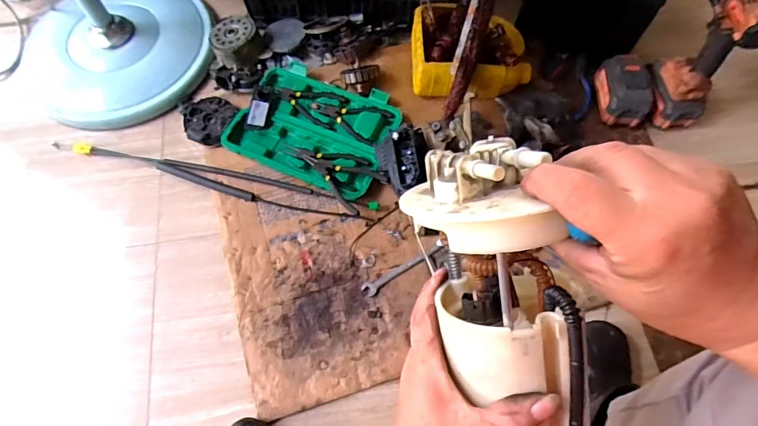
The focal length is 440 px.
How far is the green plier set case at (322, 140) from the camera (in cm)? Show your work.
Endpoints: (240, 110), (379, 168)
Real size ≈ 29.4 cm
Apparent size = √((379 − 240)² + (168 − 110)²) = 151 px
Depth = focal length × real size ÷ apparent size = 440 × 29.4 ÷ 151 = 85.7 cm
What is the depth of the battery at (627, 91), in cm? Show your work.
Endpoints: (625, 54), (626, 126)
Real size ≈ 14.0 cm
Apparent size = √((626 − 625)² + (126 − 54)²) = 72 px
Depth = focal length × real size ÷ apparent size = 440 × 14.0 ÷ 72 = 85.6 cm
